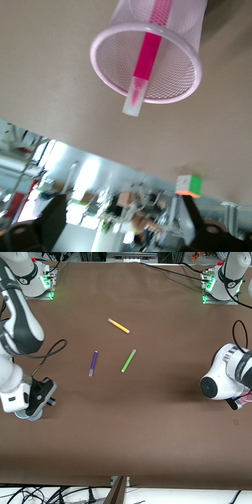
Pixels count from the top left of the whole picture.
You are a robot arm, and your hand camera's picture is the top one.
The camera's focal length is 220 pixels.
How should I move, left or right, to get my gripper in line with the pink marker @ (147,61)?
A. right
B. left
A. right

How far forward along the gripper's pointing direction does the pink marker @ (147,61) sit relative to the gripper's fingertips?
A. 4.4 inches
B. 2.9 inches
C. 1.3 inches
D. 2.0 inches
C. 1.3 inches

